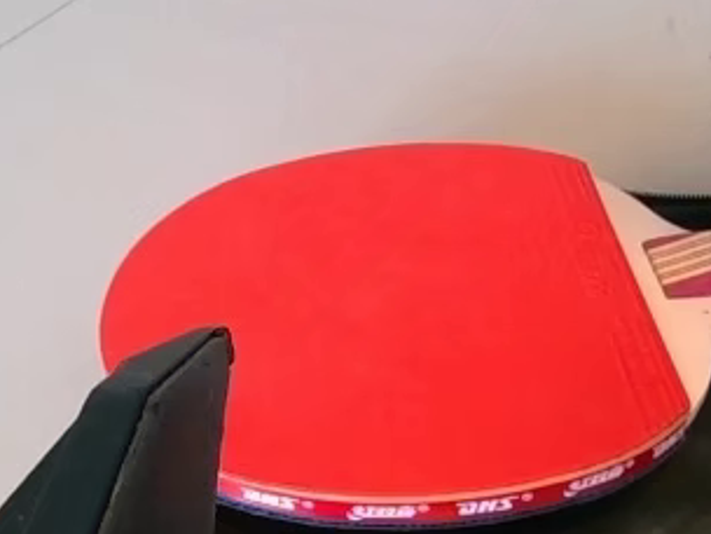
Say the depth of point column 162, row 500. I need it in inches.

Point column 162, row 500 sits about 3.8 in away.

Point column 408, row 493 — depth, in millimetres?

Roughly 205 mm.

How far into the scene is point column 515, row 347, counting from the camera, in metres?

It's roughly 0.236 m from the lens.

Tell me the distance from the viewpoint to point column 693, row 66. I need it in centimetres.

Roughly 39.3 cm from the viewpoint.

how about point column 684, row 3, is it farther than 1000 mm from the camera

no

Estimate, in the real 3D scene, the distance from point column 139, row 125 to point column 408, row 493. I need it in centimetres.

25.1 cm or so.

